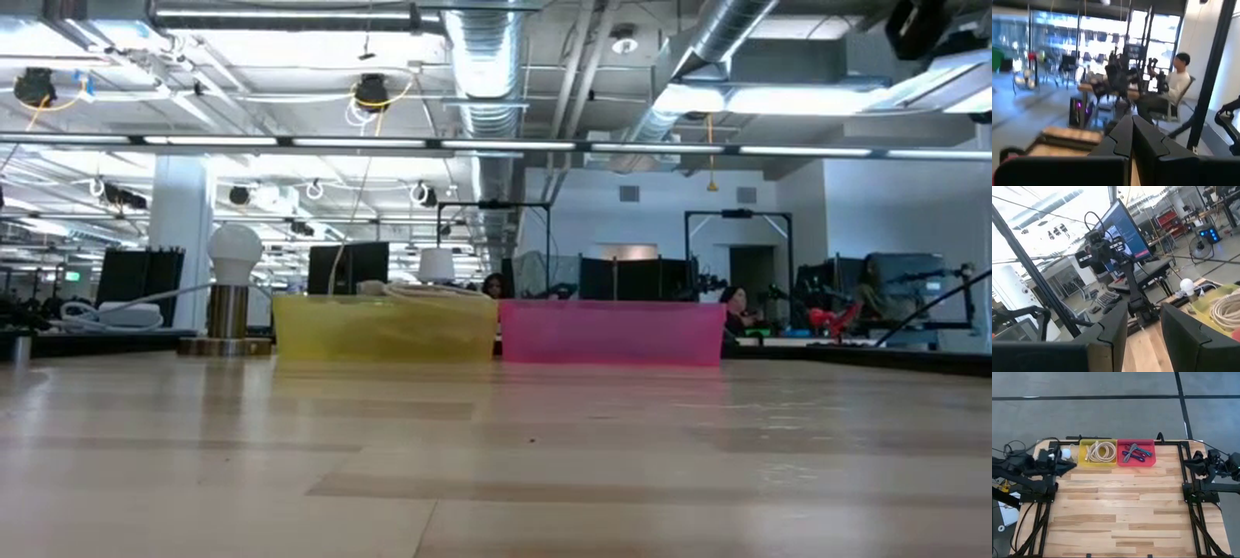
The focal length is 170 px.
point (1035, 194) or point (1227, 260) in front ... Point (1227, 260).
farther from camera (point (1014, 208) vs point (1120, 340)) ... Point (1014, 208).
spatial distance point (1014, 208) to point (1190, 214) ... 14.5 feet.
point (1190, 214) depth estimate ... 15.6 feet.
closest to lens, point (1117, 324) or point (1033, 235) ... Point (1117, 324).
